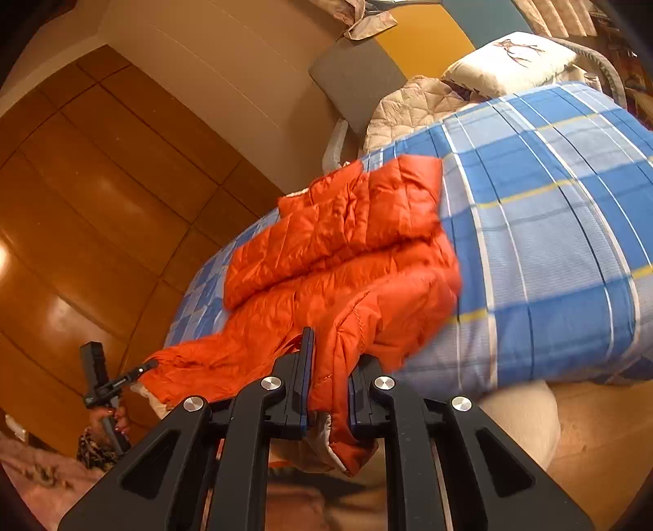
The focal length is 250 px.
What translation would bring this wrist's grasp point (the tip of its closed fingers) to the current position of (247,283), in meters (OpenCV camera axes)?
(-0.157, -0.017, 0.356)

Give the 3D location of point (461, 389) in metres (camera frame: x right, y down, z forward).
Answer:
(0.135, 0.115, 0.204)

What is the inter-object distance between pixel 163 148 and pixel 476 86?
1.716 m

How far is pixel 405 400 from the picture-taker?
2.63 inches

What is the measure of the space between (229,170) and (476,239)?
1781 millimetres

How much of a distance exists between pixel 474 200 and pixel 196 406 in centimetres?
37.5

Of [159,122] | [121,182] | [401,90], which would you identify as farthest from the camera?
[159,122]

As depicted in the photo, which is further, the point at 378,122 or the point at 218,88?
the point at 218,88

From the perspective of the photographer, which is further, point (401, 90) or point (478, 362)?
point (401, 90)

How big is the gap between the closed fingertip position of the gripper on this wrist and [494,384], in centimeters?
18.3

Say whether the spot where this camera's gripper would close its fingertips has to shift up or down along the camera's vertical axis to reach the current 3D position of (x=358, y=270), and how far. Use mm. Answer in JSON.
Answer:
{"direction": "up", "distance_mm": 41}

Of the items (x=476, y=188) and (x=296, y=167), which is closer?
(x=476, y=188)

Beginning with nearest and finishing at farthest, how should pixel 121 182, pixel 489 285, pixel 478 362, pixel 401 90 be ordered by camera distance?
pixel 478 362
pixel 489 285
pixel 401 90
pixel 121 182

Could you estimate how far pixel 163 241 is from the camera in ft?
3.887

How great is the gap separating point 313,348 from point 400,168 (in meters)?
0.341

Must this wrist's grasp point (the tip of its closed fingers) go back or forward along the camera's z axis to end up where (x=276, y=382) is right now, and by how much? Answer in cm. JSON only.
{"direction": "back", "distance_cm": 5.2}

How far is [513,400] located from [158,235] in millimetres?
1532

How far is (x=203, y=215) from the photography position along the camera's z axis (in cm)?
141.6

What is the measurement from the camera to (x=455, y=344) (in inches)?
8.85

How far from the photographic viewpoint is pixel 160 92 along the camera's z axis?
121.1 cm

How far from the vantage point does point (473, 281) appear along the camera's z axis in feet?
0.803

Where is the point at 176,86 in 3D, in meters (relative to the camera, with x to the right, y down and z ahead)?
(-1.118, -1.402, 1.232)

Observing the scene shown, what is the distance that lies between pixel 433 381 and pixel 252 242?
477 mm

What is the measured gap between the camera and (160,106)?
4.006ft

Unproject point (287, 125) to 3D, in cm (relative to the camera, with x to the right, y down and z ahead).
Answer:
(-26.5, -101.9, 149.8)

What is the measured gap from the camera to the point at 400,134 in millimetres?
795

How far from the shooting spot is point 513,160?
0.920 feet
